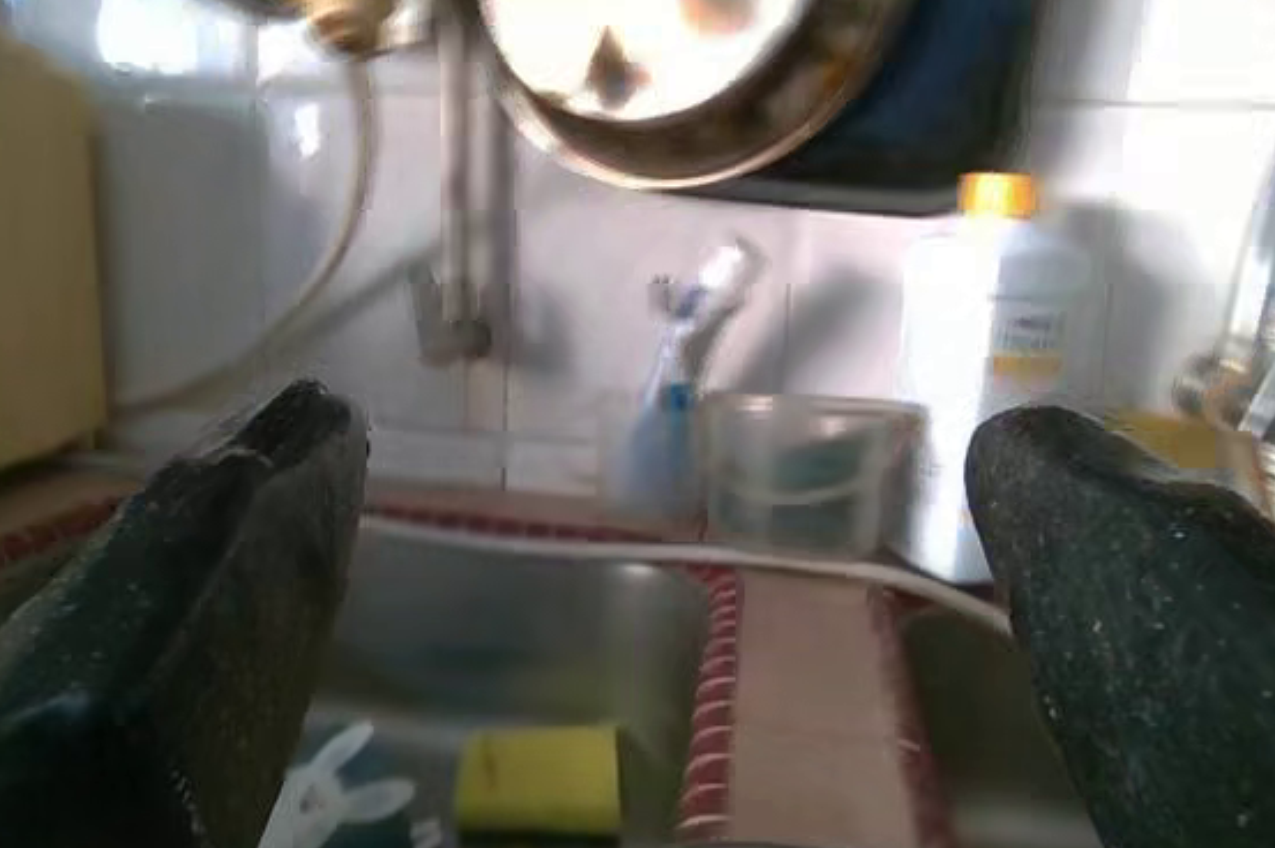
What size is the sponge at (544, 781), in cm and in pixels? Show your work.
Real size ≈ 9.3 cm
Edge pixels: (457, 781), (619, 781)
Size in the image = 619 - 457 = 162 px
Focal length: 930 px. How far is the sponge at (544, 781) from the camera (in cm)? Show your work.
Distance = focal length * real size / size in the image = 930 * 9.3 / 162 = 53.4 cm
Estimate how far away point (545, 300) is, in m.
0.627
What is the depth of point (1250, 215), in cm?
53.1
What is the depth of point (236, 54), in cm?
64.5
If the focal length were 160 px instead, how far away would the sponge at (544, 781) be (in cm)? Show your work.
Distance = focal length * real size / size in the image = 160 * 9.3 / 162 = 9.2 cm
